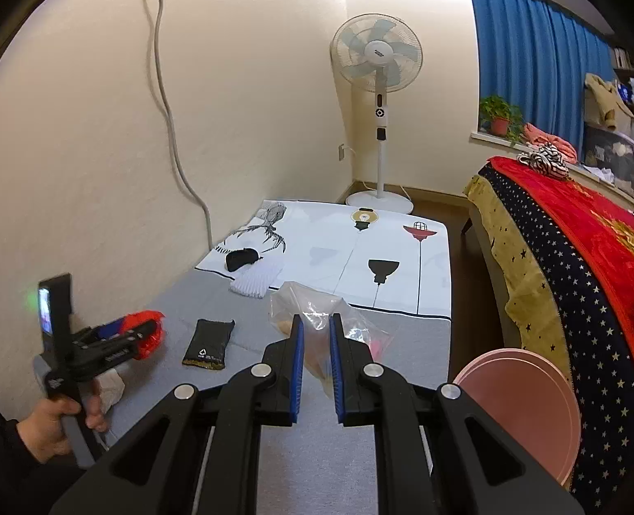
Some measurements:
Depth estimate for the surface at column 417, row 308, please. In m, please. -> 0.350 m.
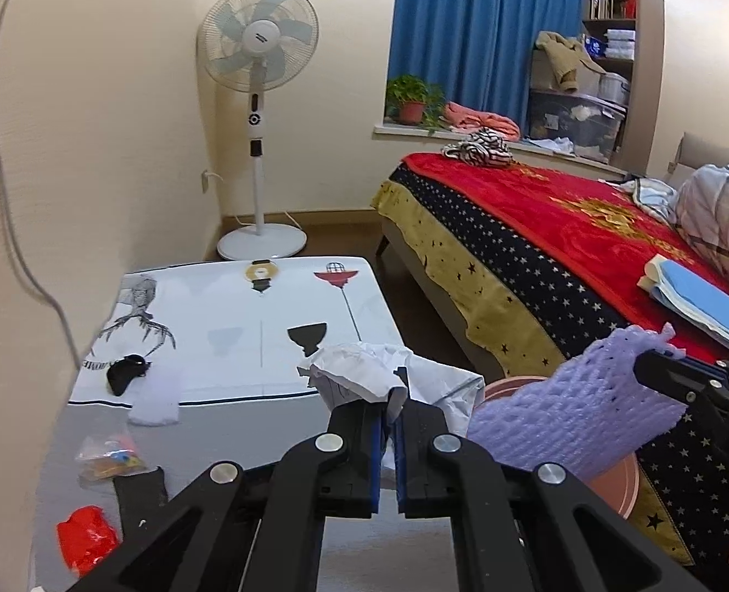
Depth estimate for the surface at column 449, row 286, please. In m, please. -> 0.775 m.
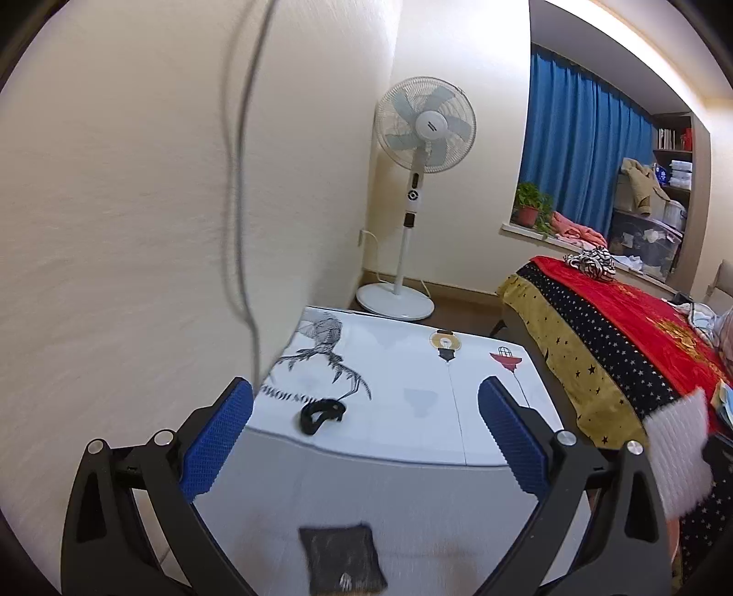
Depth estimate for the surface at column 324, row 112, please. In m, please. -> 0.409 m.
